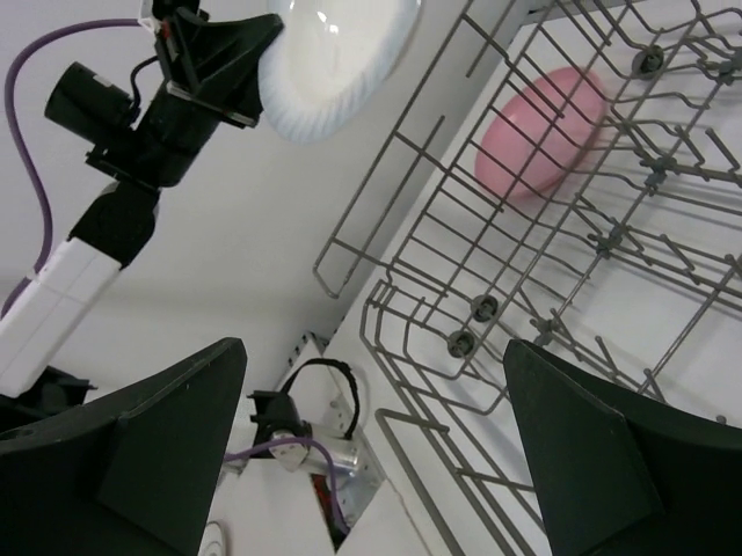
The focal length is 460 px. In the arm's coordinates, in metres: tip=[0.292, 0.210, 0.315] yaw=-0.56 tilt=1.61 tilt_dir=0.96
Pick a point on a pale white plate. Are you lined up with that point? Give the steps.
Pale white plate: at (336, 51)
Where the gripper would land, going straight down: (741, 530)
Offset right in the picture ≈ -0.001 m
Offset up in the picture ≈ 0.227 m
Picture right, in the arm's axes = (cos(yaw), sin(yaw)) = (cos(-0.56), sin(-0.56)) = (0.847, -0.531)
Picture up, in the arm's axes = (-sin(yaw), cos(yaw)) = (0.531, 0.847)
Move = offset right * picture right + offset up * picture up = -0.001 * (0.847, -0.531) + 0.227 * (0.531, 0.847) = (0.120, 0.193) m
New position = tip + move = (0.292, 0.210) + (0.120, 0.193) = (0.412, 0.403) m
Length of the move = sqrt(0.120^2 + 0.193^2) = 0.227 m
Lined up (within 0.02 m)? 0.227 >= 0.02, so no
